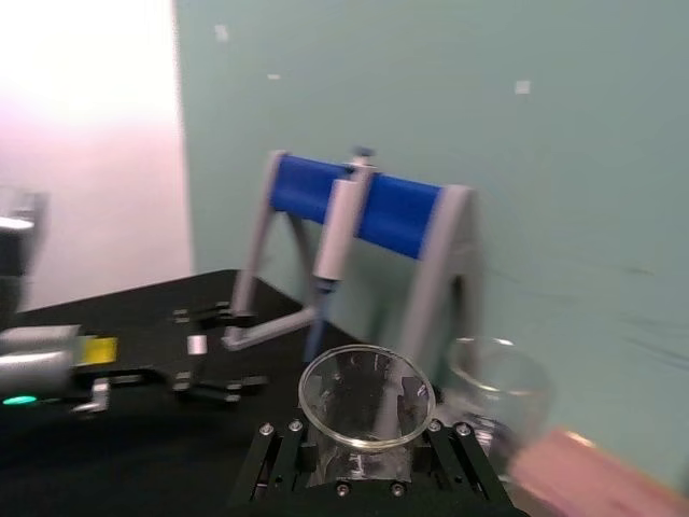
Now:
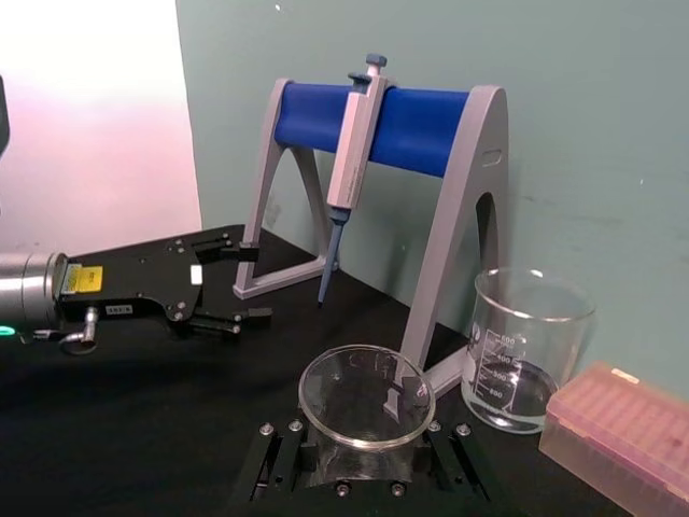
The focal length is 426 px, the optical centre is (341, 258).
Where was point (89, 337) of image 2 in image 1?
[103, 407]
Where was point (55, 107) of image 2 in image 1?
[56, 153]
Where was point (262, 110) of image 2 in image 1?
[256, 166]
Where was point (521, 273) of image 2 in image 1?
[491, 340]
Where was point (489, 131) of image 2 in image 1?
[461, 225]
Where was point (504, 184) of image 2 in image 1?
[474, 268]
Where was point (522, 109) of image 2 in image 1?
[492, 196]
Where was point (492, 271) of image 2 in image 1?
[465, 339]
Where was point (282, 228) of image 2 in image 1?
[272, 276]
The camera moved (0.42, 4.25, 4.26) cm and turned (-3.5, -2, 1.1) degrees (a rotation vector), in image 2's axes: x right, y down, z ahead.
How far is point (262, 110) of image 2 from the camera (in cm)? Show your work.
Match in image 1: (256, 166)
Lens distortion: small
Without the rotation = (256, 166) rotated by (3.5, 2, -1.1) degrees = (268, 141)
Disparity in y = 141 - 110 = 31 px
Pixels from centre = 141 - 258 = -117 px
Depth = (focal length * move down - pixels from centre * move ahead) / disparity = (426 * 4.25 - (-117) * 4.26) / 31 = (1810.5 - (-498.42)) / 31 = 2308.92 / 31 = 74.5 cm
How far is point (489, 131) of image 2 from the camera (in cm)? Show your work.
Match in image 1: (461, 225)
Lens distortion: small
Without the rotation = (461, 225) rotated by (3.5, 2, -1.1) degrees = (477, 196)
Disparity in y = 196 - 131 = 65 px
Pixels from centre = 196 - 258 = -62 px
Depth = (focal length * move down - pixels from centre * move ahead) / disparity = (426 * 4.25 - (-62) * 4.26) / 65 = (1810.5 - (-264.12)) / 65 = 2074.62 / 65 = 31.9 cm
